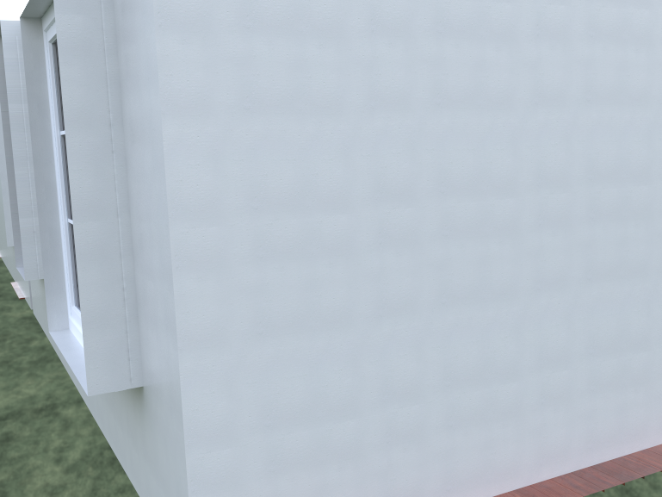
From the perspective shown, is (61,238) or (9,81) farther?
(9,81)

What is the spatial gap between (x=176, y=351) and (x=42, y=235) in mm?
2199

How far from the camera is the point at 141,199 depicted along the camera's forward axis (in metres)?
3.37

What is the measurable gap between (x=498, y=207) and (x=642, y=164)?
1.00 metres

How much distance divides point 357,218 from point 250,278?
0.56 meters

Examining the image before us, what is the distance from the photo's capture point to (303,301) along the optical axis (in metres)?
3.30

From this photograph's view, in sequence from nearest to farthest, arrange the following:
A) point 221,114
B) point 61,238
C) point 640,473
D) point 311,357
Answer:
point 221,114, point 311,357, point 640,473, point 61,238

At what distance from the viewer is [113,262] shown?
360 cm

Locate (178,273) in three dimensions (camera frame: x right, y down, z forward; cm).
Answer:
(-61, 10, 303)

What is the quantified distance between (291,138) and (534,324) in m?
1.64

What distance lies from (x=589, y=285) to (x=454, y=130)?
1.20 meters

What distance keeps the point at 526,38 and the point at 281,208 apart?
1519 mm

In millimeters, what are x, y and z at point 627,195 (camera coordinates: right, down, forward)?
(1604, -284, 4115)

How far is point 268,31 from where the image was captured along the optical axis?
309cm

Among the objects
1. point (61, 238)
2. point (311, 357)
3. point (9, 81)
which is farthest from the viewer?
point (9, 81)

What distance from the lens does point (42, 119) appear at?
479 cm

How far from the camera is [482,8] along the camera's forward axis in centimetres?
356

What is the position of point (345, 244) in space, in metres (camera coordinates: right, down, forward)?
(0.06, -0.02, 3.36)

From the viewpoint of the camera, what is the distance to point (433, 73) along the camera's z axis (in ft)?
11.4

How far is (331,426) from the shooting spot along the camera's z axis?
3.43 metres

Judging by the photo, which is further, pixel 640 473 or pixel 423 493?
pixel 640 473

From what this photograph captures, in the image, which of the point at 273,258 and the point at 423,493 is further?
the point at 423,493

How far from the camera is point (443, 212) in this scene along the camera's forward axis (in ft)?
11.7
